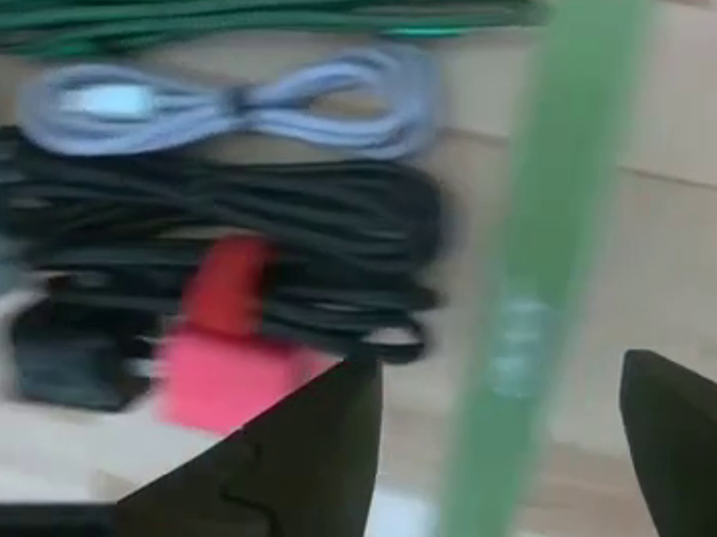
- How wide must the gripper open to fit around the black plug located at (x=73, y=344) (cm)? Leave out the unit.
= 3.8
